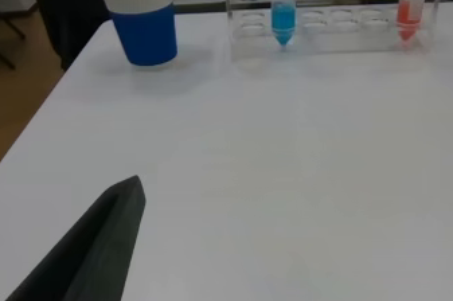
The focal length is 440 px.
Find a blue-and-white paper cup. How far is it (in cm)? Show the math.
Position in the image: (129, 8)
Opposite edges: (113, 21), (173, 16)
Apparent span = sqrt((173 - 113)^2 + (21 - 16)^2) = 60 px
Physical span: about 6.5 cm
Depth = focal length * physical span / apparent span = 440 * 6.5 / 60 = 47.7 cm
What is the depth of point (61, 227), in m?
0.324
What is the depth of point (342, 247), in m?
0.297
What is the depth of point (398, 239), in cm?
30.1
